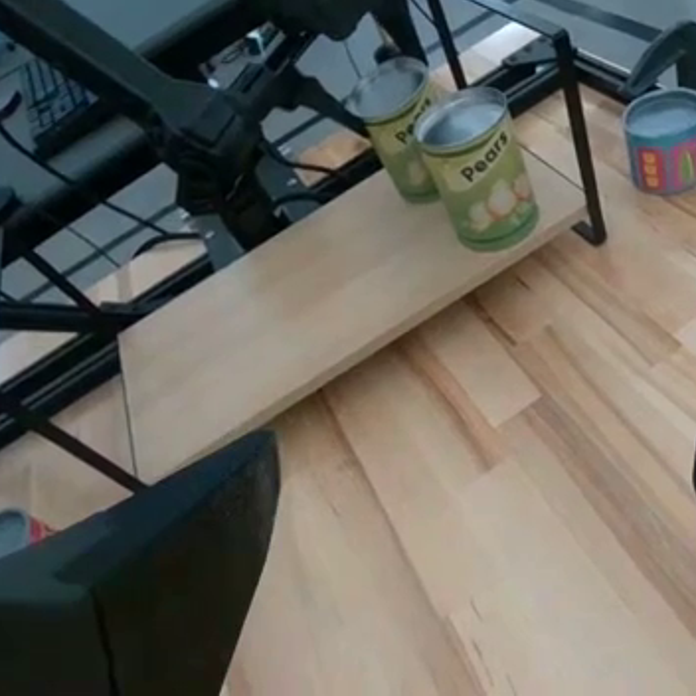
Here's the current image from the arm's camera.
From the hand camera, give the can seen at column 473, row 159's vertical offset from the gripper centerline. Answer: On the wrist cam picture, the can seen at column 473, row 159 is away from where the fingers aim, vertically, by 2.1 cm up.
